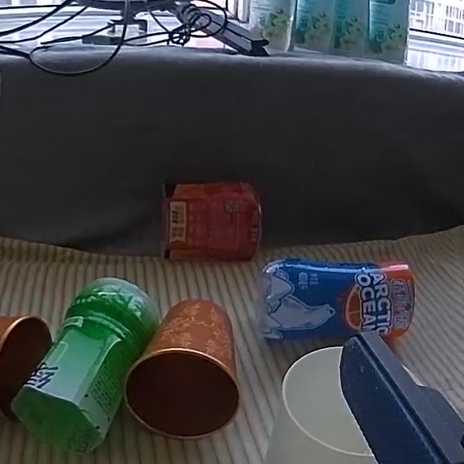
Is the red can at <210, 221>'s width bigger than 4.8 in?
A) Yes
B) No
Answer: B) No
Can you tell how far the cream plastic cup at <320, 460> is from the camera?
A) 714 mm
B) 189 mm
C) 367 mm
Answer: B) 189 mm
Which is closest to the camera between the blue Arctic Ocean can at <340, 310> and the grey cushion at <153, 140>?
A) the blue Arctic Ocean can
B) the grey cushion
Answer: A) the blue Arctic Ocean can
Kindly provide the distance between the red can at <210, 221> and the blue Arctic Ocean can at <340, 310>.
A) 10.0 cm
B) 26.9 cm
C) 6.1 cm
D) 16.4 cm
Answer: D) 16.4 cm
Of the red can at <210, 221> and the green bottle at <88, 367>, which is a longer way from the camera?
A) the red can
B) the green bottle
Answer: A) the red can
